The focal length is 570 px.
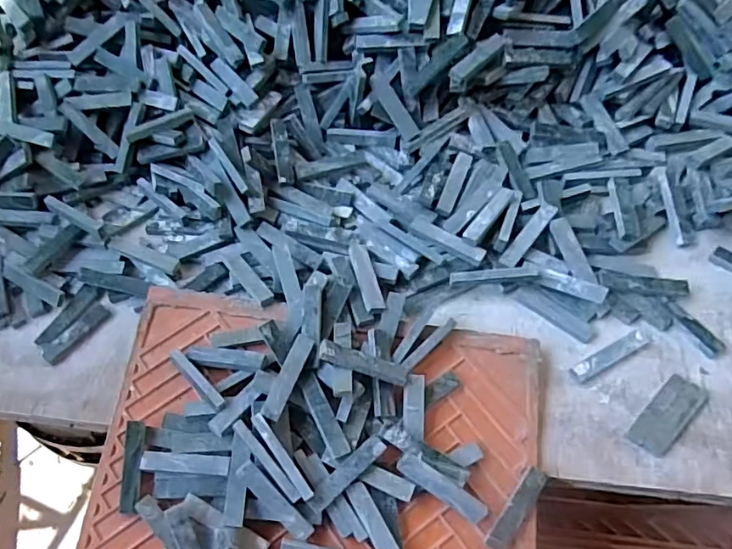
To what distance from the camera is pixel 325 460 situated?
1.232ft

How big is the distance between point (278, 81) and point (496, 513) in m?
0.399

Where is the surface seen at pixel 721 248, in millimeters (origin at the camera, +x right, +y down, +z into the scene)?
(274, -16, 505)

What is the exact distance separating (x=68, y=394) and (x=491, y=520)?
0.317m

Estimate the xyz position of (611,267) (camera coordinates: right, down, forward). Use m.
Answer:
(0.192, -0.002, 0.497)

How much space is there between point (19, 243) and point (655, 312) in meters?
0.509

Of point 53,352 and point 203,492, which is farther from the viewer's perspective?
point 53,352

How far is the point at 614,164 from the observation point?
1.761ft

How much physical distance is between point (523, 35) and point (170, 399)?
1.410ft

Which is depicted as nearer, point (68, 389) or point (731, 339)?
point (68, 389)

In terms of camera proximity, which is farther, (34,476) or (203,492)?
(34,476)

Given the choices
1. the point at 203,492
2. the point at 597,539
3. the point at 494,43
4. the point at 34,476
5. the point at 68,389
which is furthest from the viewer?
the point at 34,476

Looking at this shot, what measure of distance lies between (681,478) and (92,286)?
451 mm

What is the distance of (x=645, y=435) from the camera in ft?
1.363

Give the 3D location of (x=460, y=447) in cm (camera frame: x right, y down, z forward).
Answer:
(6.3, 12.2, 39.9)

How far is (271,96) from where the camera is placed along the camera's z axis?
0.523m

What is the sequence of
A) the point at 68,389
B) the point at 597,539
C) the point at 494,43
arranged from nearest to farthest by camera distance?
the point at 68,389
the point at 494,43
the point at 597,539

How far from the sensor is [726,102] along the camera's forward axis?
57.1cm

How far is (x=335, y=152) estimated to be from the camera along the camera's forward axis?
53.1cm

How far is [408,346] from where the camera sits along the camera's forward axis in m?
0.421

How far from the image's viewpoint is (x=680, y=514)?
0.592 metres

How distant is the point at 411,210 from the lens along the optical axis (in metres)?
0.495

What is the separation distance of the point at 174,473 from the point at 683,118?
513 mm
